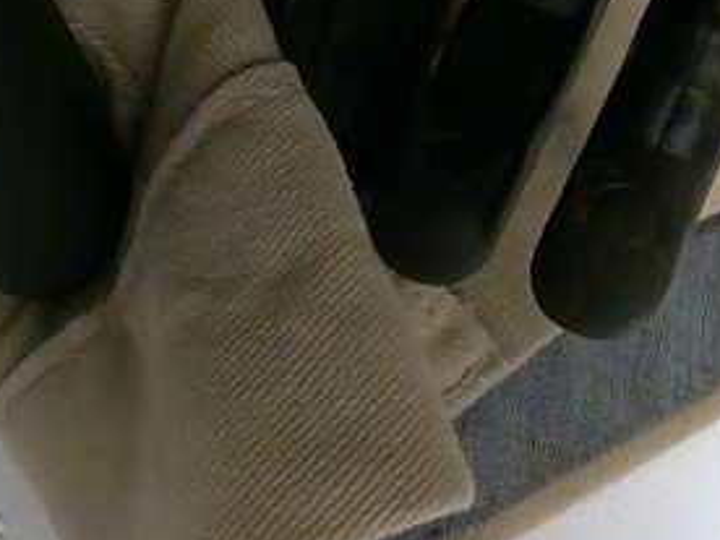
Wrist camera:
**Question:** For point 567,504 and point 11,528, which is farther from the camera?
**Answer:** Point 567,504

**Question:** Say the depth of point 718,290. In centimeters, please.
**Answer:** 16.5 centimeters

**Question:** What distance separates point 671,442 from the camera? In centimeters, please.
**Answer:** 15.1 centimeters

